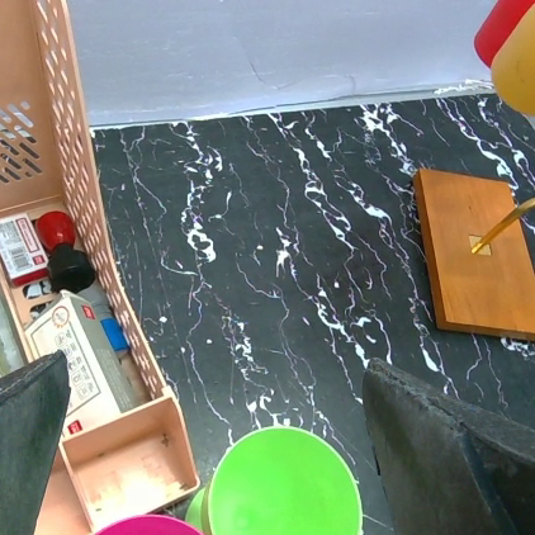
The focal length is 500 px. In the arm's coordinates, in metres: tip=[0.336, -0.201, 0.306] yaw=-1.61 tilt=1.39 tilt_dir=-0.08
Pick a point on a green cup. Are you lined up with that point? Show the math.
Green cup: at (280, 512)
Spot straight below the gripper: (152, 504)
Offset right in the picture: about 0.077 m
Offset up in the picture: about -0.015 m
Picture right, in the arm's axes = (cos(yaw), sin(yaw)) = (cos(-1.61), sin(-1.61)) = (-0.039, -0.999)
Picture up, in the arm's axes = (-sin(yaw), cos(yaw)) = (0.999, -0.039)
Move = offset right * picture right + offset up * picture up = 0.077 * (-0.039, -0.999) + (-0.015) * (0.999, -0.039) = (-0.018, -0.076) m
New position = tip + move = (0.336, -0.201) + (-0.018, -0.076) = (0.318, -0.277) m
Distance to move = sqrt((-0.018)^2 + (-0.076)^2) = 0.078 m
Lined up (within 0.02 m)? 0.078 >= 0.02, so no
